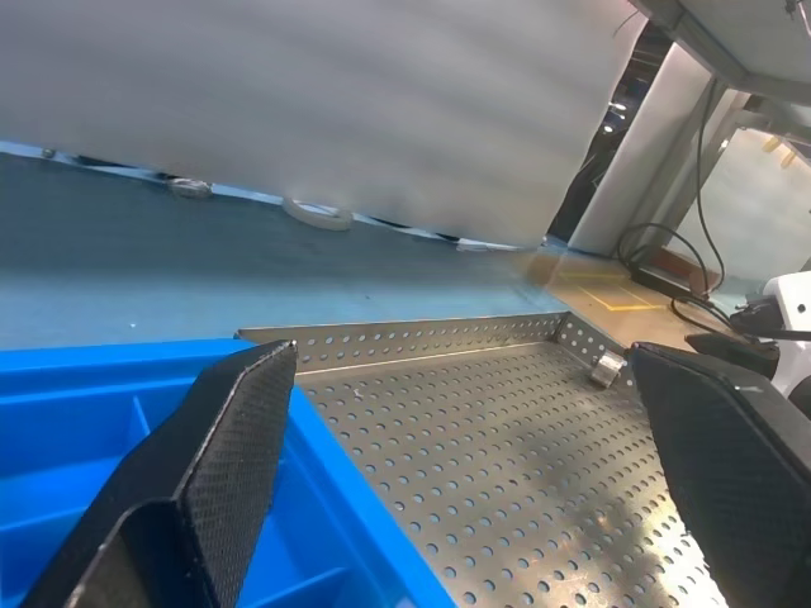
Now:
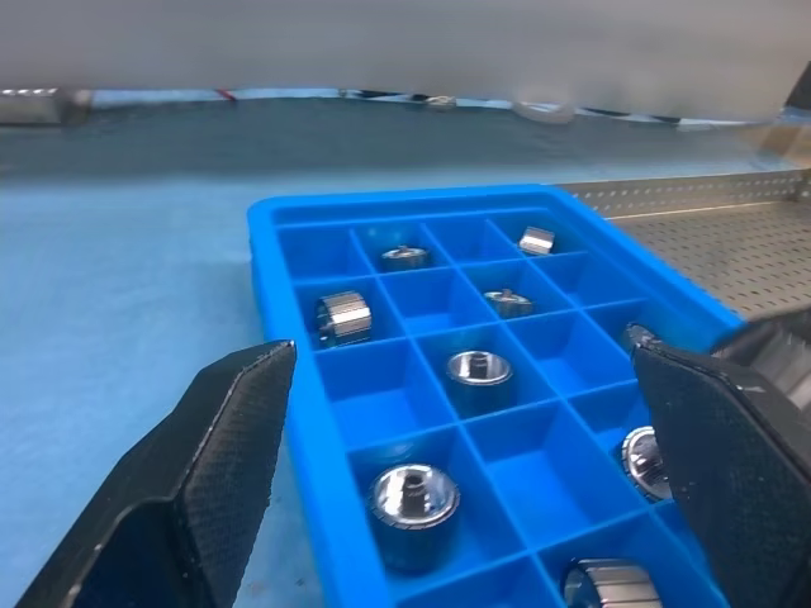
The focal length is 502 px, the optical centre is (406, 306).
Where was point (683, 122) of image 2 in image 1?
[462, 241]
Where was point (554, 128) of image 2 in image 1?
[325, 235]
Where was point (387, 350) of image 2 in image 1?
out of view
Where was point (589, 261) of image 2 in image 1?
[291, 476]
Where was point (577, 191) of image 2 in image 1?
[313, 337]
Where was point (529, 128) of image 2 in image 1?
[295, 232]
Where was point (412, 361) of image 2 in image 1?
out of view
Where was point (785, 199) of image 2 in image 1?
[546, 340]
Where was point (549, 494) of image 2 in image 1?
out of view
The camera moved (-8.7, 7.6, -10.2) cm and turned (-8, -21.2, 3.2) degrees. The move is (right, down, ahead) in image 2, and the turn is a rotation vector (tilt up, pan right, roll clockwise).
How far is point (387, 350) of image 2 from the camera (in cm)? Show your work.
In image 1: out of view, so can't triangulate
Depth by eye ≈ 24.4 cm
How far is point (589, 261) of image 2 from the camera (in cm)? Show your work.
In image 1: (291, 476)
Lens distortion: small
With the camera's turn undone = (291, 476) rotated by (8, 21.2, -3.2) degrees = (487, 399)
Shift in y = 399 - 261 = 138 px
Pixels from centre = 399 - 306 = 93 px
Depth = (focal length · move down - pixels from centre · move ahead) / shift = (502 · 7.6 - 93 · (-10.2)) / 138 = (3815.2 - (-948.6)) / 138 = 4763.8 / 138 = 34.5 cm
